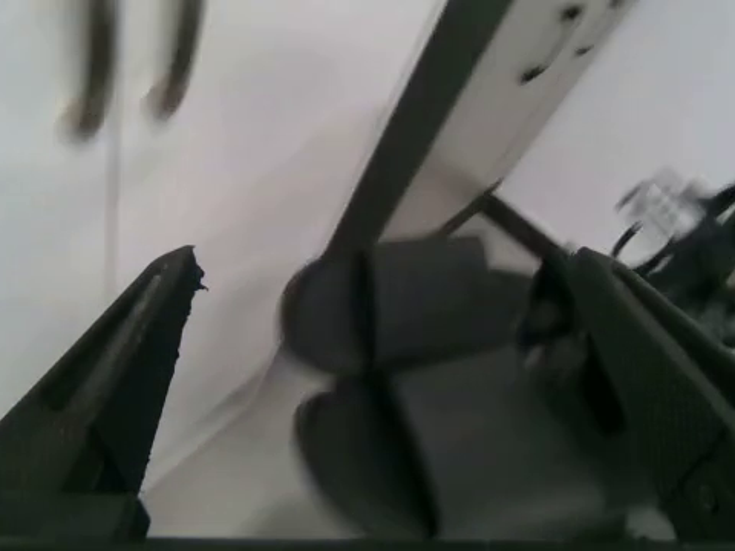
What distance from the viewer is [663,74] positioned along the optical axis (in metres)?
0.99

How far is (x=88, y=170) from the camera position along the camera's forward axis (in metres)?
0.24

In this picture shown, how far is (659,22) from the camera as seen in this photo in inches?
37.79

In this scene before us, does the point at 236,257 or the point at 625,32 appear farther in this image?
the point at 625,32

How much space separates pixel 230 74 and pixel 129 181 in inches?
3.58

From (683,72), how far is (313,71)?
912 mm

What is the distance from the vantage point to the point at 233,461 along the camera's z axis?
31.69 inches

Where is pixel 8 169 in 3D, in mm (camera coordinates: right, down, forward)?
(-157, -46, 207)

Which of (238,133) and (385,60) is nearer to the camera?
(238,133)

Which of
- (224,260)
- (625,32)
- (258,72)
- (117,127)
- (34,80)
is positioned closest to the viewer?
(34,80)

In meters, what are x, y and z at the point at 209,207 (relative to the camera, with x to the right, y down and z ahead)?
(-0.114, -0.048, 0.347)

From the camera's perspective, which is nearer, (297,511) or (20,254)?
(20,254)

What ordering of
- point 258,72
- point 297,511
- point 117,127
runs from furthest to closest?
point 297,511 > point 258,72 > point 117,127

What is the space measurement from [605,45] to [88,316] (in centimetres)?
110.0

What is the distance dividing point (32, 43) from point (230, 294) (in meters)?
0.28

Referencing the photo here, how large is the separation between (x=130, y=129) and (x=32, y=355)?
142 mm

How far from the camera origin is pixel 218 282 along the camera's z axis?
0.41 metres

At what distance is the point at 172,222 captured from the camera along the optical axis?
32.1 cm

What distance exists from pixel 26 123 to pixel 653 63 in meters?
1.12

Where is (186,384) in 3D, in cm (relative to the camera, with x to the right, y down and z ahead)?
(-18.4, 11.0, 48.8)

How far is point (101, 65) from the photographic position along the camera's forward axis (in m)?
0.22

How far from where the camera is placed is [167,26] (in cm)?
24.3

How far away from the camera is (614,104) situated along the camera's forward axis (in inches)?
41.86
